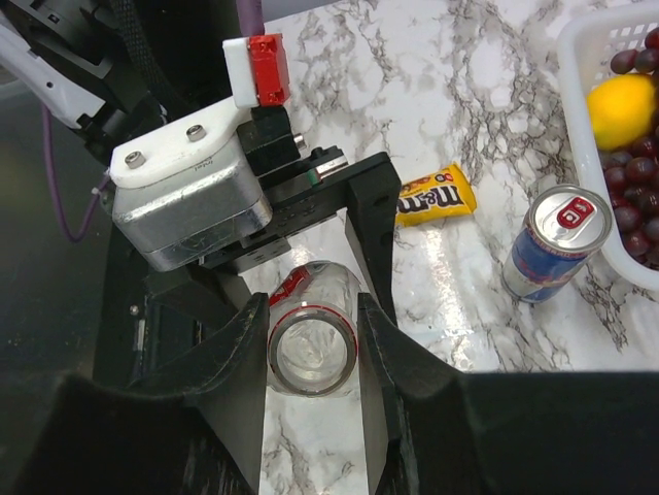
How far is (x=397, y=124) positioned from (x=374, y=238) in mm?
338

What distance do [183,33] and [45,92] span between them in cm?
30.9

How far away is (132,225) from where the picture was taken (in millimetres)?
113

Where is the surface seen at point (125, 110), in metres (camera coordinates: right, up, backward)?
(-0.124, 0.083, -0.239)

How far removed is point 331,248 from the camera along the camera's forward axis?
45.4 centimetres

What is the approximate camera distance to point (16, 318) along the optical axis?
1.693 feet

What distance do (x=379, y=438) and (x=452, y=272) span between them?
34.4 cm

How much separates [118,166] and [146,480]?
9.4cm

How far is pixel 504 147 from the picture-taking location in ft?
1.48

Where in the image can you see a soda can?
(551, 242)

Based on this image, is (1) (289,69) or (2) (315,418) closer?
(2) (315,418)

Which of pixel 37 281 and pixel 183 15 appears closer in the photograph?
pixel 183 15

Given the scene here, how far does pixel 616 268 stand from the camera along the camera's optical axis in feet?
0.92

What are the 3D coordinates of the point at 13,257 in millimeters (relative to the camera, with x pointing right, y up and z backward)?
(-446, -11, -560)

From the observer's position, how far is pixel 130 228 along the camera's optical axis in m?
0.11

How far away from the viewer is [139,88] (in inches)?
9.25

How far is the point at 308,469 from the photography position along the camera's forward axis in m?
0.37

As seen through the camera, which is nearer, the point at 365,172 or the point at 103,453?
the point at 103,453
